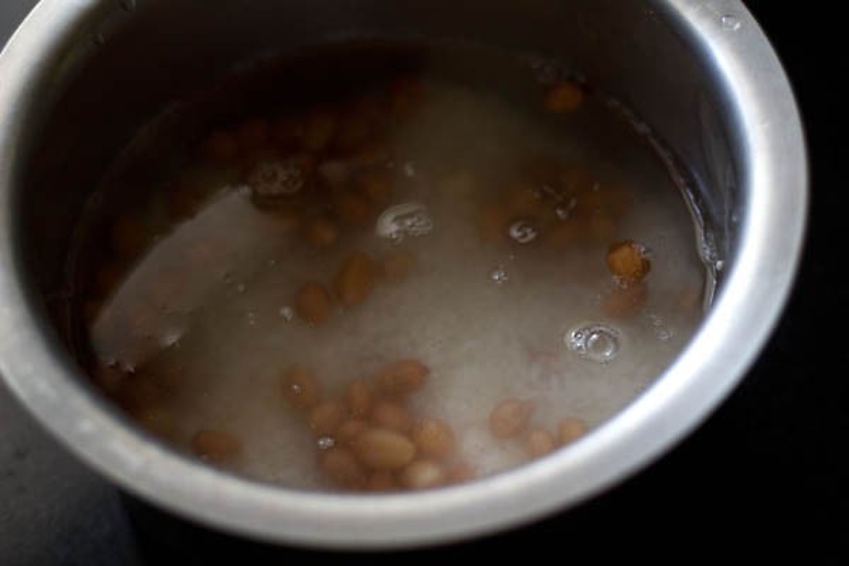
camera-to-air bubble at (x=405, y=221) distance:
42.7 cm.
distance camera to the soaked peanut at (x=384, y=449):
38.1 cm.
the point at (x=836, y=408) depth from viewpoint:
41.0 cm.
